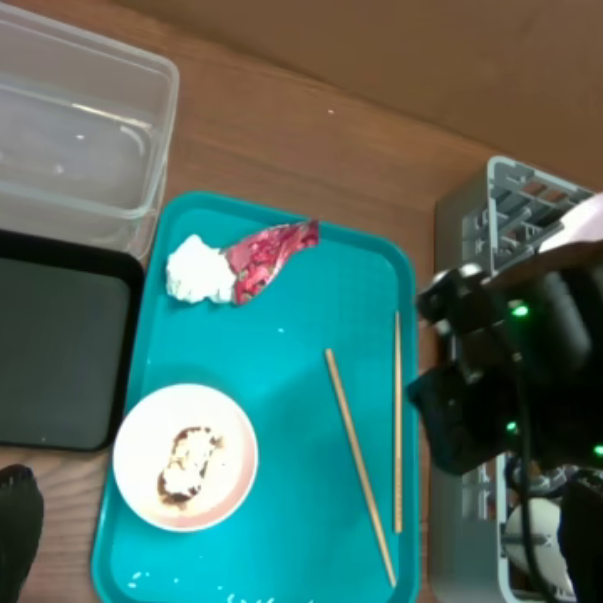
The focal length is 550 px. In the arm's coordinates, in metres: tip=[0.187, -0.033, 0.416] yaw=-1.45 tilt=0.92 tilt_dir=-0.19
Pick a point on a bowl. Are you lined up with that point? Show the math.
Bowl: at (180, 407)
Spot straight below the gripper: (113, 524)
Gap right in the image ≈ 0.042 m
Gap up in the image ≈ 0.098 m
Image right, in the arm's axes = (cos(yaw), sin(yaw)) = (cos(-1.45), sin(-1.45)) = (0.121, -0.993)
Image up, in the arm's axes = (-sin(yaw), cos(yaw)) = (0.993, 0.121)
Move = gap right × image right + gap up × image up = 0.042 × (0.121, -0.993) + 0.098 × (0.993, 0.121) = (0.102, -0.030) m
New position = tip + move = (0.187, -0.033) + (0.102, -0.030) = (0.289, -0.063) m
Length of the move = √(0.102² + (-0.030)²) = 0.106 m
Lined up (within 0.02 m)? 0.106 ≥ 0.02, so no
